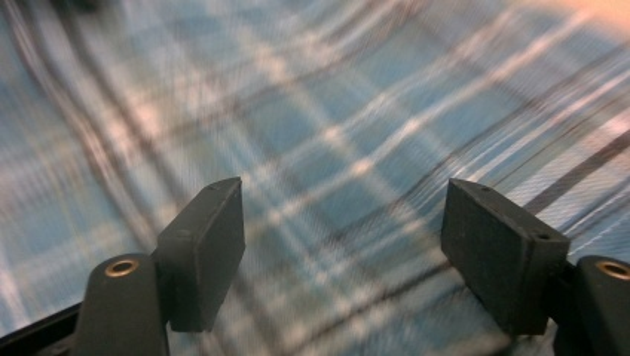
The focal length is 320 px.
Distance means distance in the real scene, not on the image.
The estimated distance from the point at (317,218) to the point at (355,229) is 1.6 cm.
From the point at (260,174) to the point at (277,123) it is 2.6 cm.
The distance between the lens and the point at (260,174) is 13.7 cm.
